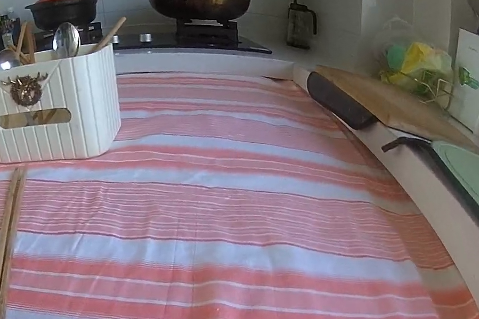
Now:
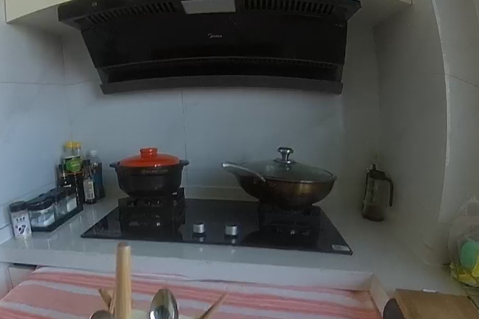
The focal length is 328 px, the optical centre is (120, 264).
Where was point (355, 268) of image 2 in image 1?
[275, 59]
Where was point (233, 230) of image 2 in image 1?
[148, 37]
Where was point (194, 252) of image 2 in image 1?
hidden
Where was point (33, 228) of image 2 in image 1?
out of view
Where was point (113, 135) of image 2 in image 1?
out of view
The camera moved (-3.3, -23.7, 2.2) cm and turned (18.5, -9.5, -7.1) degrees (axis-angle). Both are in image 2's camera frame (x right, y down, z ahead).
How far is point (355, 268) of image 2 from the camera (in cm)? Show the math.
In image 1: (275, 59)
Lens distortion: too large to triangulate
Depth ≈ 61.9 cm
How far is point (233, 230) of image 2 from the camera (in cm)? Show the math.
In image 1: (148, 37)
Lens distortion: too large to triangulate
Depth ≈ 81.9 cm
